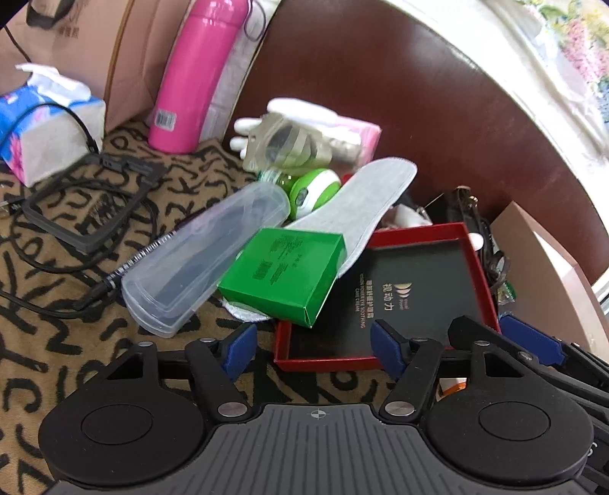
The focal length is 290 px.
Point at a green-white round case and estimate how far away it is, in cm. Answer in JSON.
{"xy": [315, 188], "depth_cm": 24.3}
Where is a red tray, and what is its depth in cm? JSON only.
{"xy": [479, 277], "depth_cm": 16.6}
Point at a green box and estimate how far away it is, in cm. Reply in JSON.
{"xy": [283, 275], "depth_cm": 16.2}
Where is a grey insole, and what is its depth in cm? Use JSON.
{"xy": [357, 209], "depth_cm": 22.9}
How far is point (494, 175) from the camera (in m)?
0.331
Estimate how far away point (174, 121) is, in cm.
25.0
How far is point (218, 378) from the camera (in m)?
0.073
